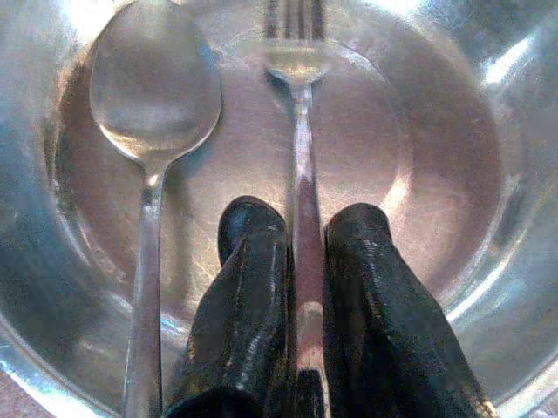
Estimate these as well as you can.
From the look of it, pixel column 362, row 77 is 5 in from the camera.
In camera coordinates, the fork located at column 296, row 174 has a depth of 4 in.
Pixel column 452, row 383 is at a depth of 2 in.
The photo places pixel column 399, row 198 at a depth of 5 in.
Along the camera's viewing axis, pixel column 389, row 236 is 4 in out.
